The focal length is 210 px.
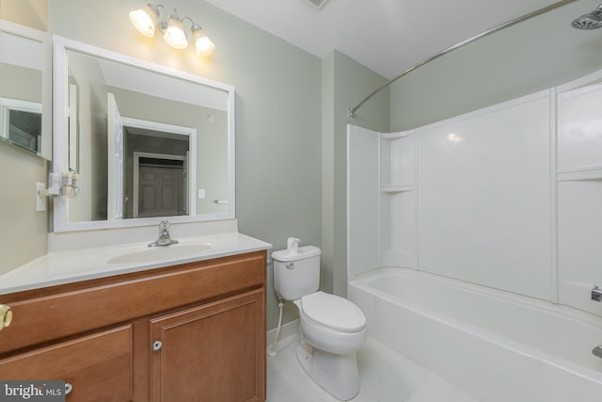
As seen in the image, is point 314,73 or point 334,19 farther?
point 314,73

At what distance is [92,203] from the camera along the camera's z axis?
111cm

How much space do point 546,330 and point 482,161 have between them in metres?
1.20

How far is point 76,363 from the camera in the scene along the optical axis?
0.69 metres

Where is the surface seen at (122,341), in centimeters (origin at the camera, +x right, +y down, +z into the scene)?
(-64, 50, 77)

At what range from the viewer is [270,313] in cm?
166

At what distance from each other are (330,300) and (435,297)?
111cm

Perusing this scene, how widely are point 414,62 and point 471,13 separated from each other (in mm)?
567

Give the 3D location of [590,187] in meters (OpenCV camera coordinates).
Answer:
(1.73, -0.08, 1.28)

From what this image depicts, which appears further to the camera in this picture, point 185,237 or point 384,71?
point 384,71

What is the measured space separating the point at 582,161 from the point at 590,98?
371mm

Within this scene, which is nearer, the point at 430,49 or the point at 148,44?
the point at 148,44

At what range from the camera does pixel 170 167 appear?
1.33m

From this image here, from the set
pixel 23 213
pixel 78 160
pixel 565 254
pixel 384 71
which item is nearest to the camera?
pixel 23 213

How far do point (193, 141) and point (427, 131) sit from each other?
202 centimetres

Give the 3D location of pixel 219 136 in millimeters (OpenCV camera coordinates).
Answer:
(-557, -445, 1468)

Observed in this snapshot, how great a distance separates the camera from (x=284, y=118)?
1.74 metres

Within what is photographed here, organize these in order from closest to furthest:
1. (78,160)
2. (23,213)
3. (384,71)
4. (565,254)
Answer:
(23,213) → (78,160) → (565,254) → (384,71)

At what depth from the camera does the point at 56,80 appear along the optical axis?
1.02 metres

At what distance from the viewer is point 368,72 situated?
213 centimetres

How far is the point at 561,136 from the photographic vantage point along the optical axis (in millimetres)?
1371

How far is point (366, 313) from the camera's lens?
1.79 metres

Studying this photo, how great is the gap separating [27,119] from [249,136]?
102cm
